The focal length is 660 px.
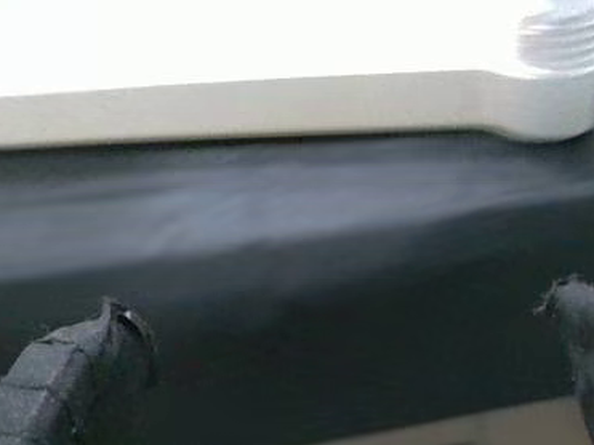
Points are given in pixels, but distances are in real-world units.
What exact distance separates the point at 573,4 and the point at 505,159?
7.5 cm

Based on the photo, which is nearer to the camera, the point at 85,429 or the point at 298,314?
the point at 85,429

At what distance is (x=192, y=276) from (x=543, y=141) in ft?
0.600

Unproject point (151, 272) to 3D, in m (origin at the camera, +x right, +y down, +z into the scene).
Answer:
(-0.060, 0.021, 0.270)

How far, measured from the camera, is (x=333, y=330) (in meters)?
0.285

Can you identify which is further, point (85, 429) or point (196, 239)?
point (196, 239)

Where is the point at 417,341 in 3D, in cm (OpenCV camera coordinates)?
(5.5, 5.5, 29.2)

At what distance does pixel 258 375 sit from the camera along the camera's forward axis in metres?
0.290

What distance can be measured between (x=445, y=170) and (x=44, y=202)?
0.196 meters

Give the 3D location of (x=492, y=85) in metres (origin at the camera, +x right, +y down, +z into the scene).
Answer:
(0.098, -0.068, 0.327)

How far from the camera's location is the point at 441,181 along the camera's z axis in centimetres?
29.8

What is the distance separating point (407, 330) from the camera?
0.289 meters

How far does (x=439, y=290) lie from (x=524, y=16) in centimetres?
13.6

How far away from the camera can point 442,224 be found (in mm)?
277

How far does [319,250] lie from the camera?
0.902 feet

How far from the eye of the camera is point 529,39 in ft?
1.010

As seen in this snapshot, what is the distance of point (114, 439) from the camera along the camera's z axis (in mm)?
87

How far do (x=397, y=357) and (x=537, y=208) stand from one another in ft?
0.296

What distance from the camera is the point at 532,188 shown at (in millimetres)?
285

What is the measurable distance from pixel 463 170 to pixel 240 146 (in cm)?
12.1
